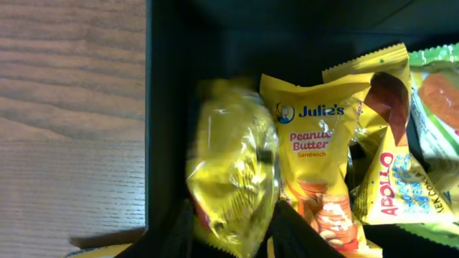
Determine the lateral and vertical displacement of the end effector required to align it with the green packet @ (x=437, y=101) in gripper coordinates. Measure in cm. 12.2 cm right / 2.7 cm up
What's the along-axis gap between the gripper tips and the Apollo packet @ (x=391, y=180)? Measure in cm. 3.2 cm
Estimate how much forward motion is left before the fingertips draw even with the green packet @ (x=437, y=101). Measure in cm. 5.9 cm
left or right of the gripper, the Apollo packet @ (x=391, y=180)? right
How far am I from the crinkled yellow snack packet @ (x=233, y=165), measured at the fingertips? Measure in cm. 1.9 cm
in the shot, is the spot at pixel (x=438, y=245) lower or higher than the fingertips lower
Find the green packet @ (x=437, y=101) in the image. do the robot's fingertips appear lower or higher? lower
